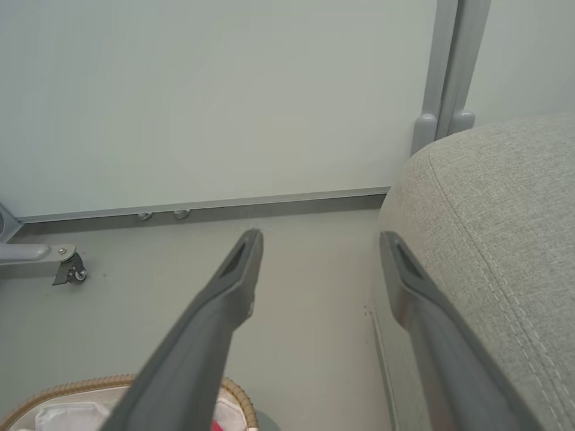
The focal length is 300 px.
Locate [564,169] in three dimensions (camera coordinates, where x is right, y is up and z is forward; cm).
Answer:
(19.1, 3.2, 18.5)

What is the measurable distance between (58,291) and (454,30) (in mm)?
896

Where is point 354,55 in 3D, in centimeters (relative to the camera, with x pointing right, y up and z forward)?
(10.7, 25.2, 45.5)

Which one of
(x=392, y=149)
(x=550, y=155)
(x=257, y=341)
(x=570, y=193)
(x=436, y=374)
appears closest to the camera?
(x=436, y=374)

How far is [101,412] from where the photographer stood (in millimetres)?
349

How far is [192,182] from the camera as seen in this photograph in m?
0.637

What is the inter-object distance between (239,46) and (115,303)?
20.81 inches

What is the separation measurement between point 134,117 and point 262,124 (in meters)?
0.228

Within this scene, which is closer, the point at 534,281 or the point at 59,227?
the point at 534,281

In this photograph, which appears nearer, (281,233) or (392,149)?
(392,149)

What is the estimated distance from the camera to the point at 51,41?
0.462 m

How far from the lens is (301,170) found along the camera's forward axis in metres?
0.604

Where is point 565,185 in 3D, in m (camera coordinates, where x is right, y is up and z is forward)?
(0.182, 0.020, 0.175)

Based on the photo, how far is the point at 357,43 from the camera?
1.453 feet

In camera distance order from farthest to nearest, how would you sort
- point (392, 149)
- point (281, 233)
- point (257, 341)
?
point (281, 233)
point (392, 149)
point (257, 341)

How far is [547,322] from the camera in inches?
5.25

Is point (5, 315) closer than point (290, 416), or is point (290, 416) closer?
point (290, 416)

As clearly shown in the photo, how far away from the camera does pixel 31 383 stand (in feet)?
1.660

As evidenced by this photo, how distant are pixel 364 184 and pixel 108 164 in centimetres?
52.7

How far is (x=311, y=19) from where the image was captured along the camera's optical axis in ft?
1.396

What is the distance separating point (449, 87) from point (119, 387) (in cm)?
63.8

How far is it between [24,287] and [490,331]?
87.0 cm

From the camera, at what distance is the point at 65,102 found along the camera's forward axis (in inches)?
20.86
